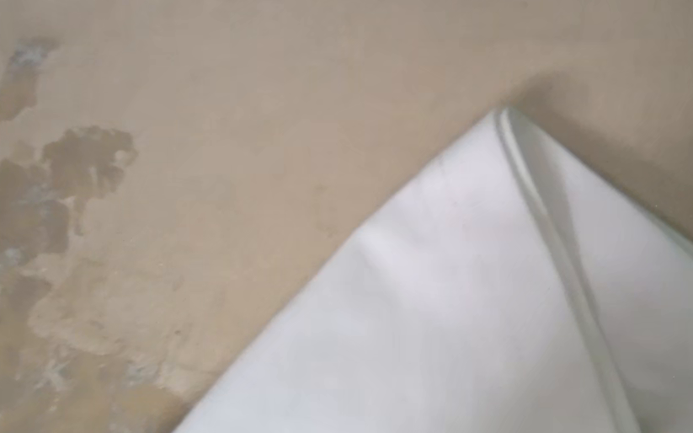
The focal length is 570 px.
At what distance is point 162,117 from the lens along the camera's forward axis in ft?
0.697

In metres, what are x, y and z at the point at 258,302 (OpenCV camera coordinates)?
(-0.023, 0.024, 0.173)

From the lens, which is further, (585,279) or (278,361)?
(278,361)

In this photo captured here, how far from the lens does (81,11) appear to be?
0.245m

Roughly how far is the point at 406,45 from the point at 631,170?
0.245ft

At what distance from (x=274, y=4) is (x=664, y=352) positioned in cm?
15.4

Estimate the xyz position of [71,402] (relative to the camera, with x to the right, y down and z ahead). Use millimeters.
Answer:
(-79, 54, 197)

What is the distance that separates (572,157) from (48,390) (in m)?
0.171

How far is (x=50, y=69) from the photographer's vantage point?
0.802 ft

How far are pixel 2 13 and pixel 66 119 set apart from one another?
56mm

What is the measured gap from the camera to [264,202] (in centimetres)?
18.3

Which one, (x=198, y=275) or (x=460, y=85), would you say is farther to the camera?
(x=198, y=275)

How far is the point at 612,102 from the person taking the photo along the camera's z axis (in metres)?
0.138

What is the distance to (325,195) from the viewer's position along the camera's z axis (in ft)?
0.567

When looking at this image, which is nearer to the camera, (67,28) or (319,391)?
(319,391)

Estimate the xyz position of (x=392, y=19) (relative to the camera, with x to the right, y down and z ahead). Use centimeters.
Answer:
(1.6, -5.2, 18.0)

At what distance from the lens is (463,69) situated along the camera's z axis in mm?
163

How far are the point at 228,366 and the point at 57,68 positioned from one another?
126mm

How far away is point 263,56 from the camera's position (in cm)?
20.0

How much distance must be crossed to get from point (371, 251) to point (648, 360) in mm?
72

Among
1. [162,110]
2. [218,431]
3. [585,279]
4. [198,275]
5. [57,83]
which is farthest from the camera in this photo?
[57,83]

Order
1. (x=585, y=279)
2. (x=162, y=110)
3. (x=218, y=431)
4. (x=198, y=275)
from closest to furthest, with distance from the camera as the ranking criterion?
(x=585, y=279) < (x=218, y=431) < (x=198, y=275) < (x=162, y=110)

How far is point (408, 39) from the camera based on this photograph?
0.175 m
